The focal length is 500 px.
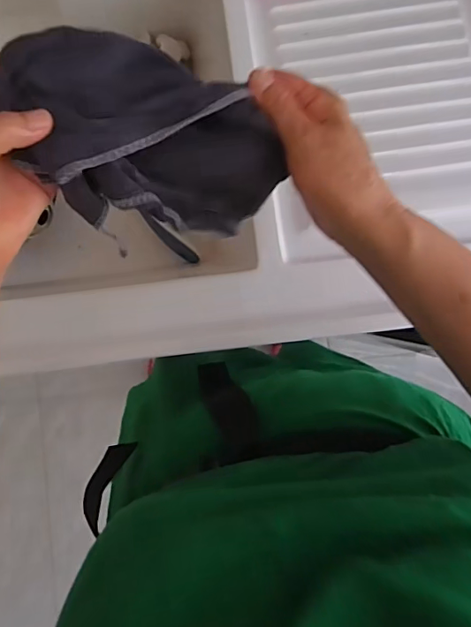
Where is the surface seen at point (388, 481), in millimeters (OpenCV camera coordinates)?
(78, 84, 297)

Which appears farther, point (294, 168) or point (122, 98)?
point (294, 168)

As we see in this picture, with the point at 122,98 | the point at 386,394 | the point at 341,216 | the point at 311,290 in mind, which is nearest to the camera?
the point at 122,98

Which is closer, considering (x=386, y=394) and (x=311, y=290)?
(x=386, y=394)

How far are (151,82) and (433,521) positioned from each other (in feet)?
0.899

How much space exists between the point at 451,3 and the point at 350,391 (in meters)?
0.420

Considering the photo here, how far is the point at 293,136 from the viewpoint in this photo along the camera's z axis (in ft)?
0.989

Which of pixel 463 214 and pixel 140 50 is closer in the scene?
pixel 140 50

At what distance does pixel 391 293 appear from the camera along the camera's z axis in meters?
0.346

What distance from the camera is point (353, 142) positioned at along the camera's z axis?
0.303 metres

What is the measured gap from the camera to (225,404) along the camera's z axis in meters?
0.396

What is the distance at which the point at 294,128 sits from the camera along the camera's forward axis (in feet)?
0.983

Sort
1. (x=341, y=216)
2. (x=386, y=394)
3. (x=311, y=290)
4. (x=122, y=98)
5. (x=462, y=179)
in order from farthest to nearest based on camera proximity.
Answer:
(x=311, y=290)
(x=462, y=179)
(x=386, y=394)
(x=341, y=216)
(x=122, y=98)

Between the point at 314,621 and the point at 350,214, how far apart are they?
20.3 centimetres

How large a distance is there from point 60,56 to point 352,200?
7.59 inches

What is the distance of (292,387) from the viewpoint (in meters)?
0.411

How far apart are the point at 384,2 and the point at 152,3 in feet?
0.893

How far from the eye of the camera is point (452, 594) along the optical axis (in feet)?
0.752

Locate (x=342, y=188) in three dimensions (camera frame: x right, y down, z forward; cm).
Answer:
(6.2, -7.9, 30.2)

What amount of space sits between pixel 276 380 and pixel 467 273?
0.169m

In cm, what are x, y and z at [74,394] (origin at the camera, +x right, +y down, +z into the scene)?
(-45.9, 20.8, 140.3)

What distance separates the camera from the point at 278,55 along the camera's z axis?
19.70 inches

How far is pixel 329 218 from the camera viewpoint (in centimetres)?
32.6
